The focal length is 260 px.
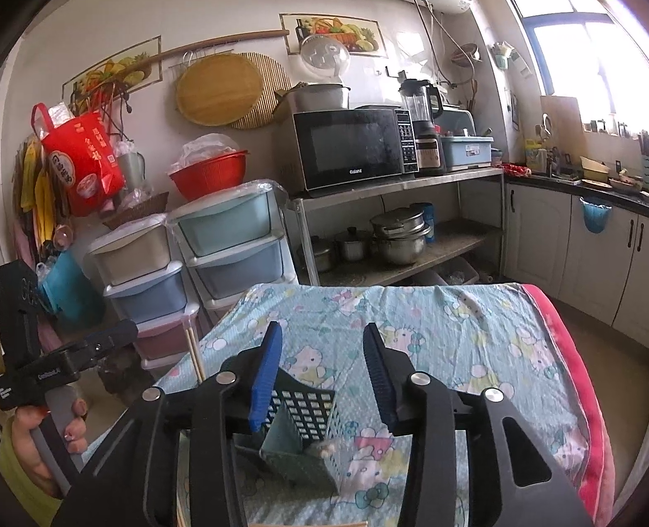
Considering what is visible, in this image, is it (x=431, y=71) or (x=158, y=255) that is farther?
(x=431, y=71)

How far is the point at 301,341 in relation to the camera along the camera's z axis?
48.6cm

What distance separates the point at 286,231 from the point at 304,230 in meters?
0.18

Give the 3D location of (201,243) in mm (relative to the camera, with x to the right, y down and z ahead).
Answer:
(-383, -65, 731)

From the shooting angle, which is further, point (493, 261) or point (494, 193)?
point (493, 261)

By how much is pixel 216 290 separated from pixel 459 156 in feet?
3.92

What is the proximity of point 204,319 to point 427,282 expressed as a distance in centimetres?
94.9

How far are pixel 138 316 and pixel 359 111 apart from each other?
41.48 inches

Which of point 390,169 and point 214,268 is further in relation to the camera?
point 390,169

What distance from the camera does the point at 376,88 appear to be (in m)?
1.10

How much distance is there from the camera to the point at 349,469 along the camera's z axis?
0.23 metres

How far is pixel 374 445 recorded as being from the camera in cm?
25.5

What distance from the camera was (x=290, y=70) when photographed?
0.92m

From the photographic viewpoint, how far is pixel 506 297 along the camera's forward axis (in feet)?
1.50

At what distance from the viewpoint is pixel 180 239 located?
723mm

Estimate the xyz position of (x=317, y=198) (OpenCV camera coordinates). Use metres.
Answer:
(-0.021, -0.198, 0.764)

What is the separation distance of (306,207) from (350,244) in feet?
1.31

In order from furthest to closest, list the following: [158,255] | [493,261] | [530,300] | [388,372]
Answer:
[493,261], [158,255], [530,300], [388,372]

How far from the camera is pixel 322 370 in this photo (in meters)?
0.40

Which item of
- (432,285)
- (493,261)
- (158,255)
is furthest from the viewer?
(493,261)

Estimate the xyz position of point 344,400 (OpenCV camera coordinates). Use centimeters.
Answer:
(2.9, 20.1, 33.6)

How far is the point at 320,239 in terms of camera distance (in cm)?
116.3
